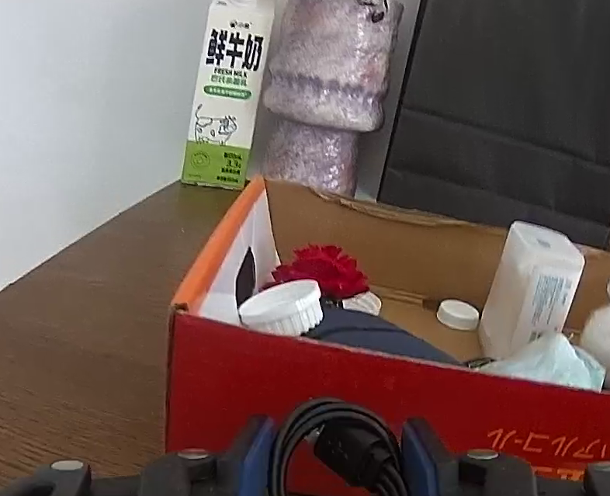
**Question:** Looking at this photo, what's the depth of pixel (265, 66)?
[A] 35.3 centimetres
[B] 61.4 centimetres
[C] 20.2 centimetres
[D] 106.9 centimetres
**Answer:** [B]

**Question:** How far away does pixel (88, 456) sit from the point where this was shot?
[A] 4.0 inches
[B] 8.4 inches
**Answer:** [B]

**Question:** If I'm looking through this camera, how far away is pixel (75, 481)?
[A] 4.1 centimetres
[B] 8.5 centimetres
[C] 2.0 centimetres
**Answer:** [B]

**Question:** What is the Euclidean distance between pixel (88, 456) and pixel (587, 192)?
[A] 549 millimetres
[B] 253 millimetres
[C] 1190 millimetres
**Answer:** [A]

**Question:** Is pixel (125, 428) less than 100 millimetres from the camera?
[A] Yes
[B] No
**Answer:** [B]

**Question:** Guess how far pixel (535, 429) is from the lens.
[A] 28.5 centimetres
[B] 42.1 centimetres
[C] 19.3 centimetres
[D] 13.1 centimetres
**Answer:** [C]

